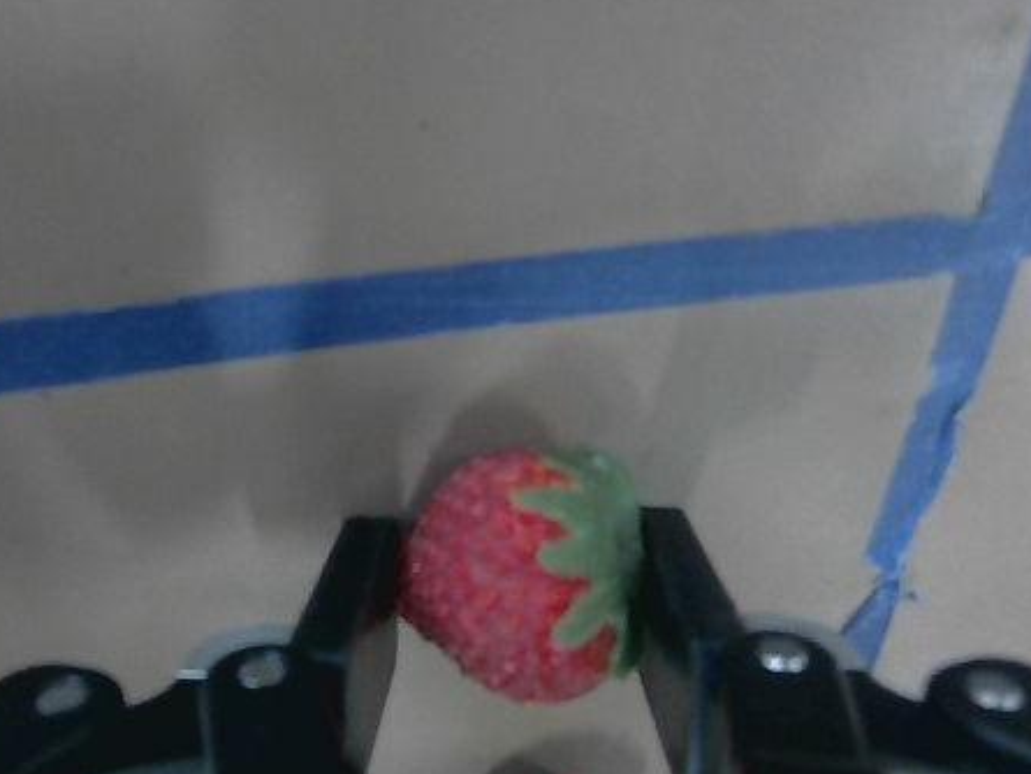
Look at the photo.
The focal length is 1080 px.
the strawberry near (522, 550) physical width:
1.1in
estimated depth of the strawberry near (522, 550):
5.1in
